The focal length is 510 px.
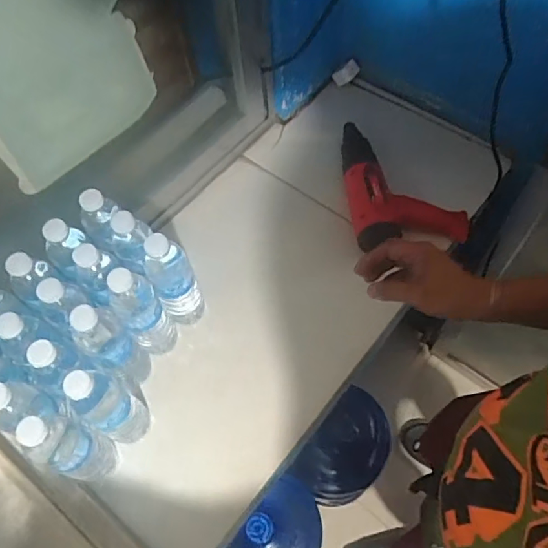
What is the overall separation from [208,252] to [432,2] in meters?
0.640

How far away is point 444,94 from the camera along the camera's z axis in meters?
1.064

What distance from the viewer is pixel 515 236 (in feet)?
3.627

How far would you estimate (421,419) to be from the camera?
1660mm

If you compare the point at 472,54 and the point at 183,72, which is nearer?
the point at 472,54

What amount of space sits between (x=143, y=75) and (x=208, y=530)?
0.666 m

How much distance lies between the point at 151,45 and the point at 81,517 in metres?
1.042

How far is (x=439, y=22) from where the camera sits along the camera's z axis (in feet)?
3.247

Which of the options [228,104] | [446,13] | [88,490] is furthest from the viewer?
[228,104]

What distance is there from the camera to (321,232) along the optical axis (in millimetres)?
1007

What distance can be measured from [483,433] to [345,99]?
898 millimetres

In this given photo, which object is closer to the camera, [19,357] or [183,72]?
[19,357]

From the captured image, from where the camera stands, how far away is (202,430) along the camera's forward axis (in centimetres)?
79.0

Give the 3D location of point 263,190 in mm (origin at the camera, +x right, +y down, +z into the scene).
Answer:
(-21, -166, 1013)

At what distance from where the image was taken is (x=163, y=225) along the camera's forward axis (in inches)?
36.73

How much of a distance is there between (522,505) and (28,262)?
629 mm

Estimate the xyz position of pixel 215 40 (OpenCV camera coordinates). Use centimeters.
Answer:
(-13.4, -53.4, 116.7)

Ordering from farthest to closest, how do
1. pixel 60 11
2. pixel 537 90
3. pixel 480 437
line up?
pixel 537 90 → pixel 60 11 → pixel 480 437

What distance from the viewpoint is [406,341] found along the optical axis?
180.4 centimetres

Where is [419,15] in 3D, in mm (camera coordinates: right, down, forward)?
(285, -506, 997)

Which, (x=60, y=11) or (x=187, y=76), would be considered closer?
(x=60, y=11)

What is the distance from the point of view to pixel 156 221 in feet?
3.040

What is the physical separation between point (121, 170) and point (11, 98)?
1.452 feet
